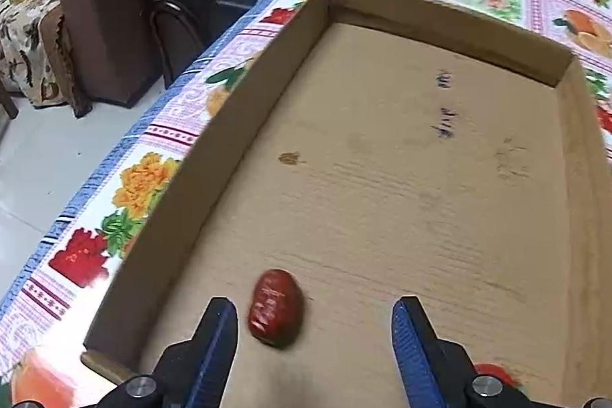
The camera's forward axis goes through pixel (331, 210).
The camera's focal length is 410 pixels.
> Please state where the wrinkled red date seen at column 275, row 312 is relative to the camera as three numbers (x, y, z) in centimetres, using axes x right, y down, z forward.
(-1.5, 4.4, 15.9)
